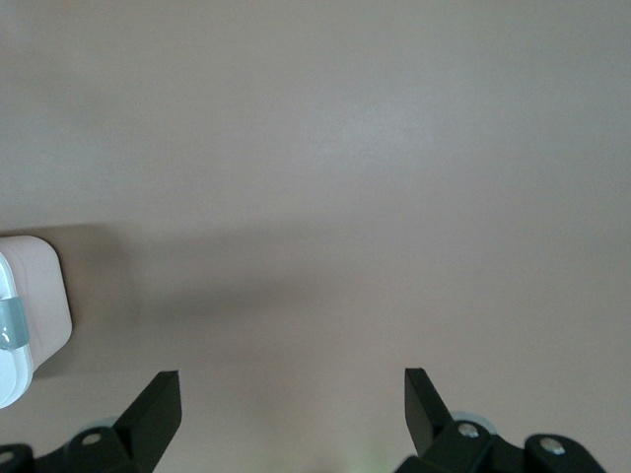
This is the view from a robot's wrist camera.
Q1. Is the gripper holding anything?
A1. No, it's empty.

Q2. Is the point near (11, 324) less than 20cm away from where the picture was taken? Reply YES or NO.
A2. NO

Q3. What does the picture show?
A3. A plain greyish-beige surface with a white container with a blue-grey latch partly in view at the left, and two black gripper fingers at the bottom.

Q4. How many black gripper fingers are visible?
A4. Two.

